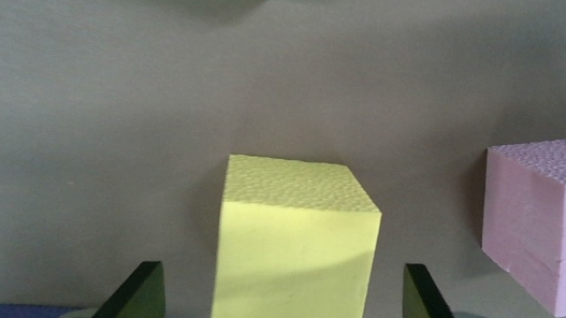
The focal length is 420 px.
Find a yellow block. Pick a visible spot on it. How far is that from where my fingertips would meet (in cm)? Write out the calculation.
Where the fingertips would meet: at (283, 287), depth ≈ 16.4 cm
Yellow block: at (300, 222), depth ≈ 15.1 cm
Ahead = object depth - fingertip depth = 15.1 - 16.4 = -1.3 cm
Right of the fingertips ≈ 0.7 cm
Down from the fingertips ≈ -2.9 cm
Distance = √(ahead² + right² + down²) = √((-1.3)² + 0.7² + (-2.9)²) = 3.3 cm
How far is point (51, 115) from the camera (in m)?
0.192
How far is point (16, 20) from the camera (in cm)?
18.1
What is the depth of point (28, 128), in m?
0.191
